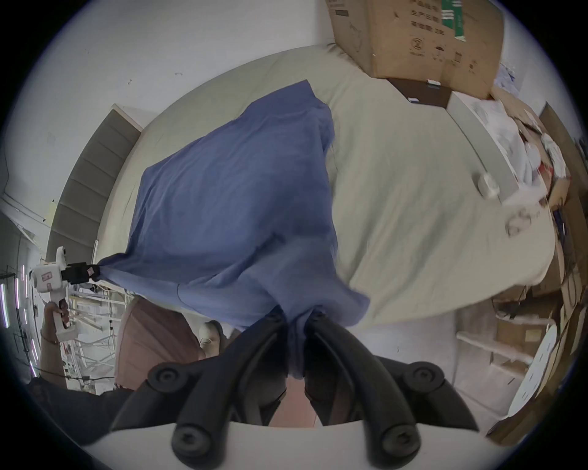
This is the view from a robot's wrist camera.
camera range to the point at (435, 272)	7.3 in
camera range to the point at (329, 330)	2.9 in
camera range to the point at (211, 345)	27.9 in
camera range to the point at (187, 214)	12.8 in
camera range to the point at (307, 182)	10.3 in
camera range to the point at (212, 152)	13.9 in
